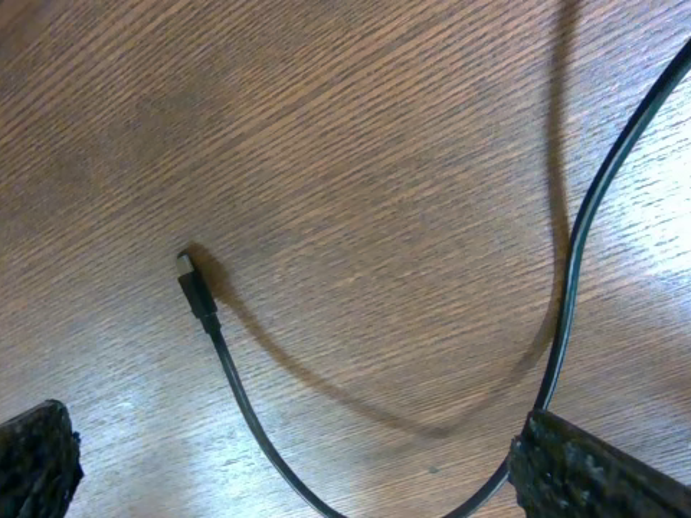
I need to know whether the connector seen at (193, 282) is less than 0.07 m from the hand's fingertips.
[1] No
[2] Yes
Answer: [1] No
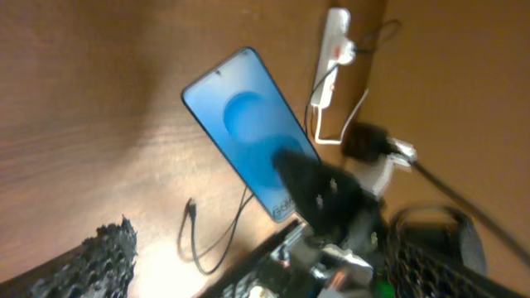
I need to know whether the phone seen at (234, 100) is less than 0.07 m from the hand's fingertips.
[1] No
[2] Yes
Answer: [1] No
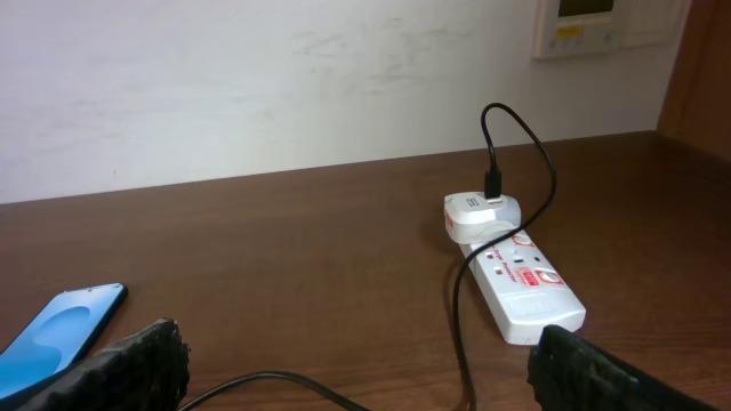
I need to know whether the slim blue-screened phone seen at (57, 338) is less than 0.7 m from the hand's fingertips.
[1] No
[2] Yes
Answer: [2] Yes
